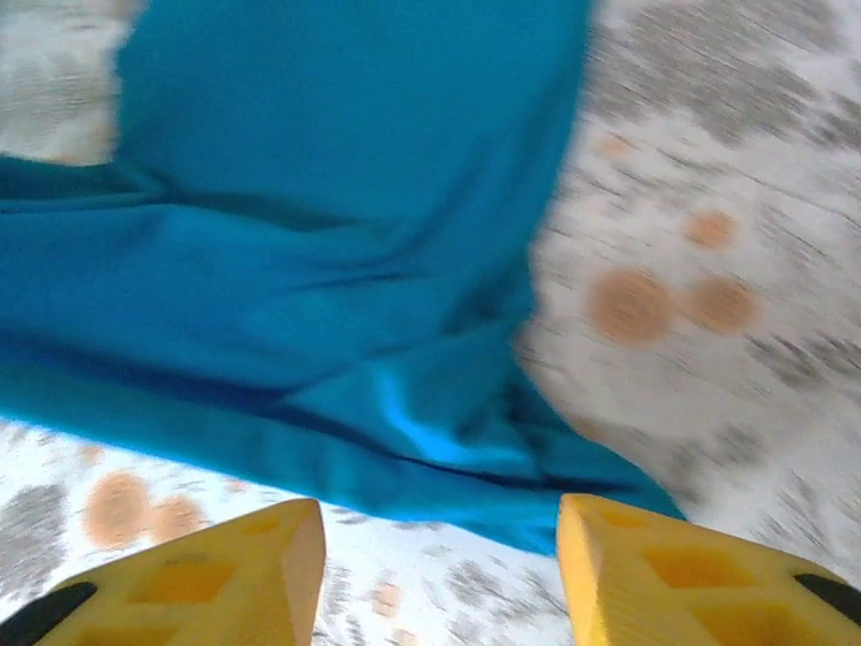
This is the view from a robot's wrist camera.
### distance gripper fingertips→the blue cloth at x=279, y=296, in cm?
18.5

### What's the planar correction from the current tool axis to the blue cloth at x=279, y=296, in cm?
7.5 left / 2.5 down

